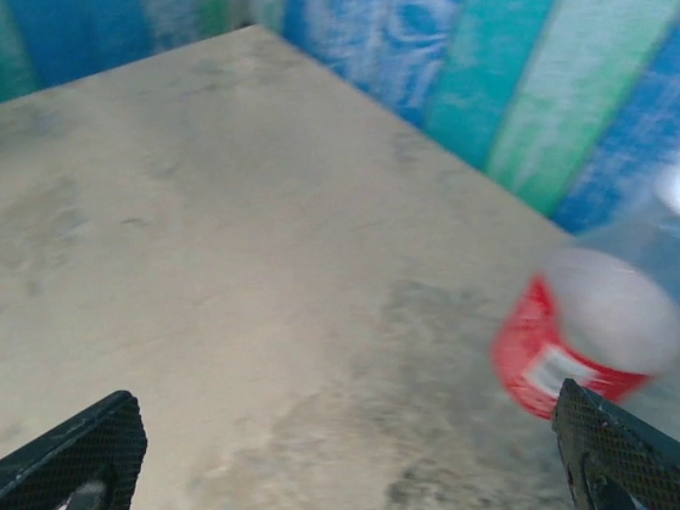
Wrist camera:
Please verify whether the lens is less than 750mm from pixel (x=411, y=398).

yep

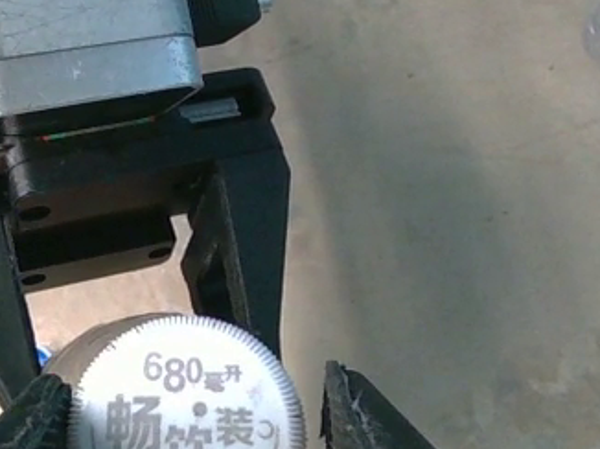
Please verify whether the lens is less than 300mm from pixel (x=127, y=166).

yep

